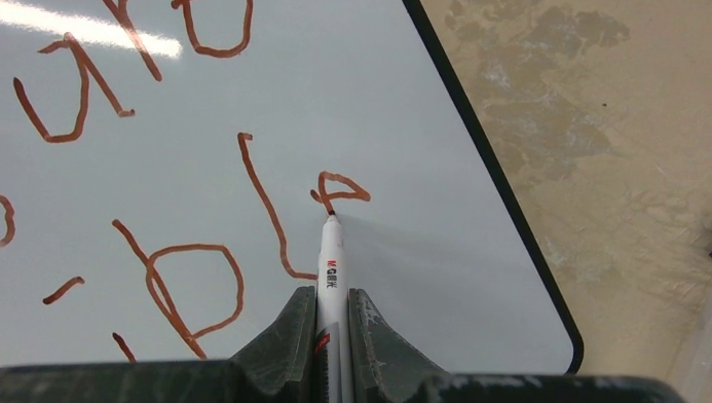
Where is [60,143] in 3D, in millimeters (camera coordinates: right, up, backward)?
(-107, 21, -157)

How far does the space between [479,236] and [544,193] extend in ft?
0.376

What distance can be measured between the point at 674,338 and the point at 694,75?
0.545ft

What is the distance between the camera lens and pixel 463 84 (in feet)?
1.090

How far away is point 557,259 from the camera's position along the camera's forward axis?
277 mm

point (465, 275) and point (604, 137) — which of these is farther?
point (604, 137)

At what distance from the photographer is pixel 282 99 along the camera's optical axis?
167 mm

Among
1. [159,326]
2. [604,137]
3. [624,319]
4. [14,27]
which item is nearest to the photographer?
[14,27]

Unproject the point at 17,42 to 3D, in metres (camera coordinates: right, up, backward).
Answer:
(-0.113, 0.053, -0.146)

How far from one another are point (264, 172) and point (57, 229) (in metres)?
0.082

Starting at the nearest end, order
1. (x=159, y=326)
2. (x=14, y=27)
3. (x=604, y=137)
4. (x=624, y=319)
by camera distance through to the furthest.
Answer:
(x=14, y=27)
(x=159, y=326)
(x=624, y=319)
(x=604, y=137)

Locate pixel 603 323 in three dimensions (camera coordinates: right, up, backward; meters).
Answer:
(0.143, -0.071, -0.259)

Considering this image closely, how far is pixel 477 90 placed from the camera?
328mm

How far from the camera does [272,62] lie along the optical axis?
0.163 m

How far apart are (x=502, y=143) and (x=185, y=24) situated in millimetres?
224

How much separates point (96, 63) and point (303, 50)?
0.237ft

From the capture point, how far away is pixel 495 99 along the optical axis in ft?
1.055

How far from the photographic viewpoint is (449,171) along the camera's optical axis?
188 mm

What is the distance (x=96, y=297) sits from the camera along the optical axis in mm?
178

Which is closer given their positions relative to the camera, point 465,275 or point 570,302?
point 465,275

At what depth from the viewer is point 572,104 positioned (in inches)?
12.04

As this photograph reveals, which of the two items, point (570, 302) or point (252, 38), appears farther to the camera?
point (570, 302)

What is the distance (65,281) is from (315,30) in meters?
0.139
